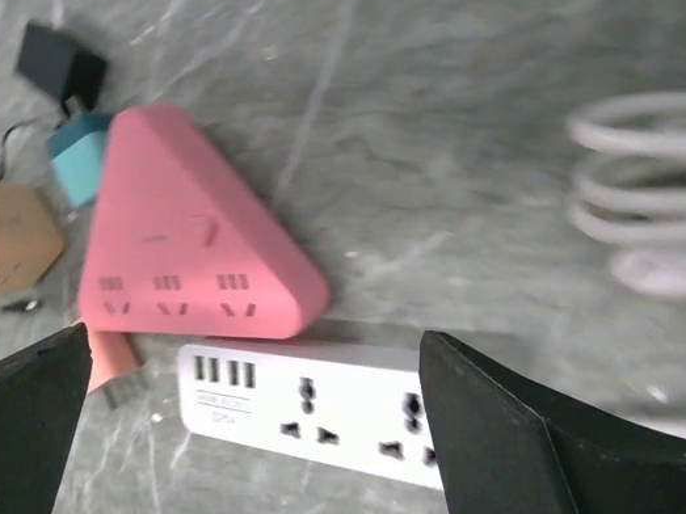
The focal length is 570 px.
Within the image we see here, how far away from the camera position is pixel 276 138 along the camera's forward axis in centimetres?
28.6

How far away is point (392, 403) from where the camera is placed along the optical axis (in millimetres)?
242

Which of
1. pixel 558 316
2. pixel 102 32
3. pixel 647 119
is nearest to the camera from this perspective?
pixel 647 119

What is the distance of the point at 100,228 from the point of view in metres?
0.293

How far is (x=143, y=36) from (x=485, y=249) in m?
0.224

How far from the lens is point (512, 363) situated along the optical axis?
248mm

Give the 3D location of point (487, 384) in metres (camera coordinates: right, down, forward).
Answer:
(0.025, 0.023, 0.104)

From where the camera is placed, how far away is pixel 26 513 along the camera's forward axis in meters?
0.105

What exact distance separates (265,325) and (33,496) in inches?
6.15

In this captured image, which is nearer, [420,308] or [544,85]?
[544,85]

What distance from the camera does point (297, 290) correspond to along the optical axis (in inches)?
10.14

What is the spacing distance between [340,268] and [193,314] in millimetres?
77

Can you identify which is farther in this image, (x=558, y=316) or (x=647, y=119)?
(x=558, y=316)

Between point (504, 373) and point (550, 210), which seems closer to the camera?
point (504, 373)

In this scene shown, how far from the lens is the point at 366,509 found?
28.6 cm

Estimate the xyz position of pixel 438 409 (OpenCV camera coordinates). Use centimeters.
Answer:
(2.2, 3.5, 13.3)

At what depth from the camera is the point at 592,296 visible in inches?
9.17

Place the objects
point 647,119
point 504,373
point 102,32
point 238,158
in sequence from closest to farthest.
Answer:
point 504,373
point 647,119
point 238,158
point 102,32

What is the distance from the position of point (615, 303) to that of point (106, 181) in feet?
0.777

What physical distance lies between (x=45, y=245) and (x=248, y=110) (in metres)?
0.170

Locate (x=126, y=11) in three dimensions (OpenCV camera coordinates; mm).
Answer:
(-126, -143, 320)

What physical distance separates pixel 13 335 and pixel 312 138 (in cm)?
29.0

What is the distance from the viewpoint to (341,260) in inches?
10.92
